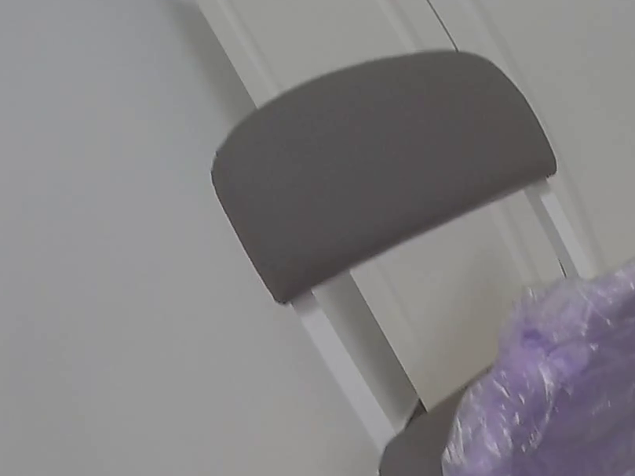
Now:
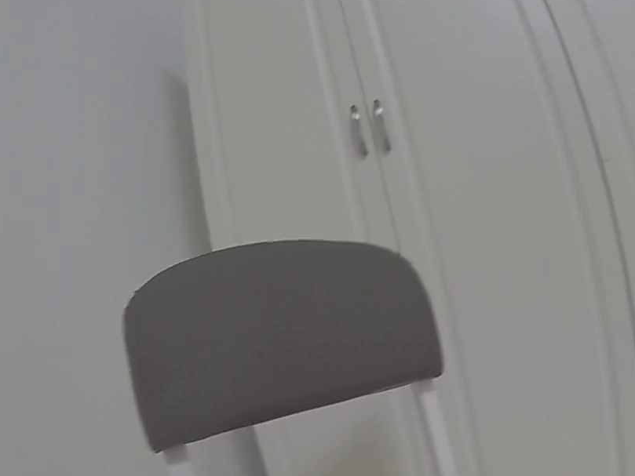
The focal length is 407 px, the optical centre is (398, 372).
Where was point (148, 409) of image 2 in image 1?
[265, 261]
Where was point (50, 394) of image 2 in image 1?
[156, 317]
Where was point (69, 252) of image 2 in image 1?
[129, 181]
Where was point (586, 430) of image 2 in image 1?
out of view
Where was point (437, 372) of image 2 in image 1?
[551, 169]
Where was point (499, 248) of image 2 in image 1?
[576, 40]
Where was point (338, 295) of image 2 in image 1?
[429, 103]
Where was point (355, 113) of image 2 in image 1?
out of view
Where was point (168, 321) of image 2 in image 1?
[261, 167]
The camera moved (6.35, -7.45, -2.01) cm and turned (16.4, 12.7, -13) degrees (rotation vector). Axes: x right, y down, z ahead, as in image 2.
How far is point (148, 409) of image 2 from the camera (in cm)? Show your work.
Same point in image 1: (265, 261)
Lens distortion: too large to triangulate
Depth by eye ≈ 37.0 cm
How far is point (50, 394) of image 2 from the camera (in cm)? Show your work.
Same point in image 1: (156, 317)
Lens distortion: too large to triangulate
Depth by eye ≈ 59.1 cm
